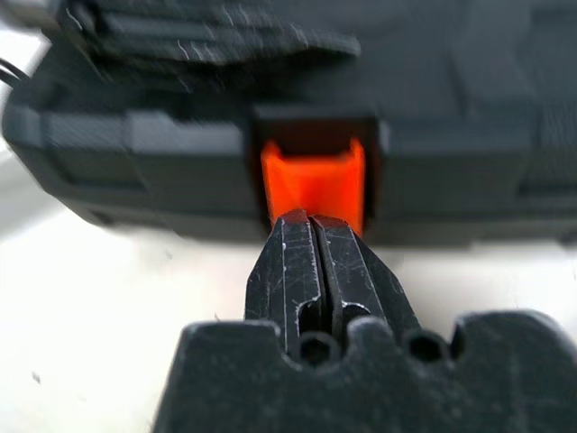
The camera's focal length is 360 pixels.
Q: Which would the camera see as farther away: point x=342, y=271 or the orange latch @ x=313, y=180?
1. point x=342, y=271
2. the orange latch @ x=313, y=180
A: 2
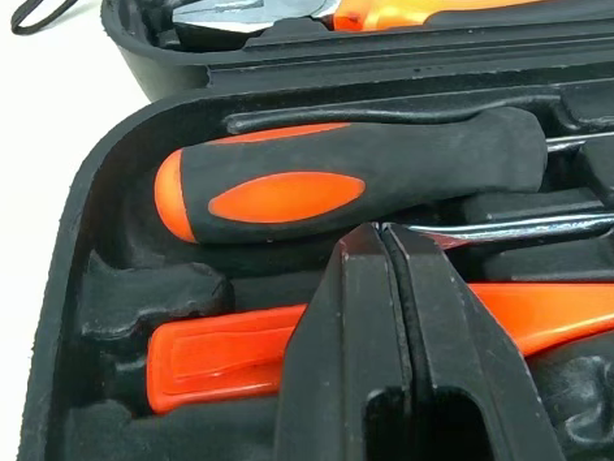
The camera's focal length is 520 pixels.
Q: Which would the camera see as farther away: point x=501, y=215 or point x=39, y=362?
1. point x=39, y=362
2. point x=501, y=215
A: 2
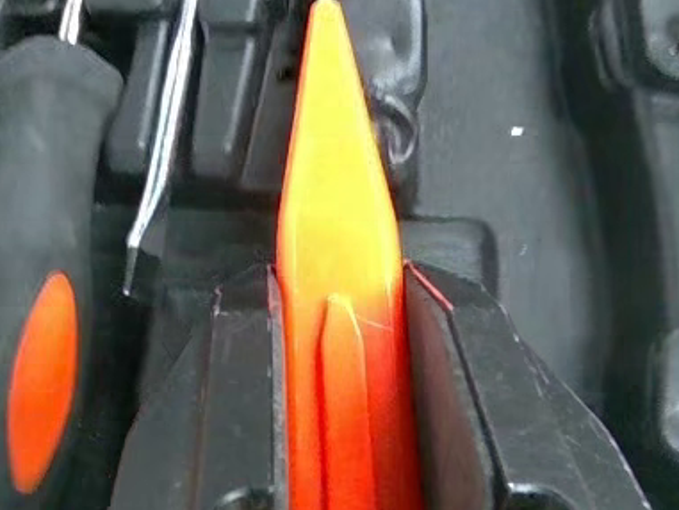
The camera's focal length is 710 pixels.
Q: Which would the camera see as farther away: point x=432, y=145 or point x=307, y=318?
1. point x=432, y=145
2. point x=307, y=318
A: 1
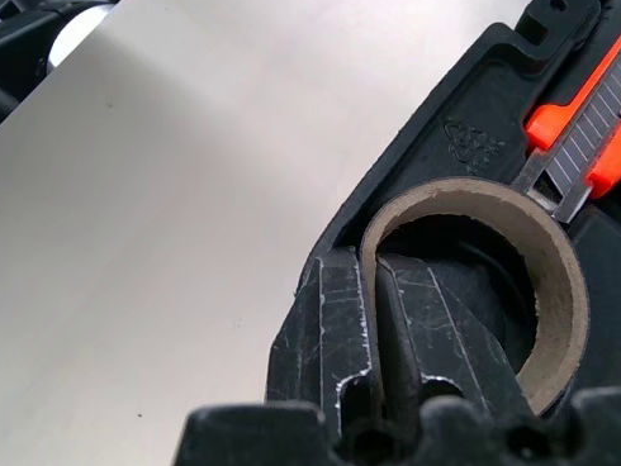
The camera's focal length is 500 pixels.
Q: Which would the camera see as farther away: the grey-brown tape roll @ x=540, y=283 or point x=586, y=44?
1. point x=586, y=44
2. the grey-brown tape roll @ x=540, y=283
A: 1
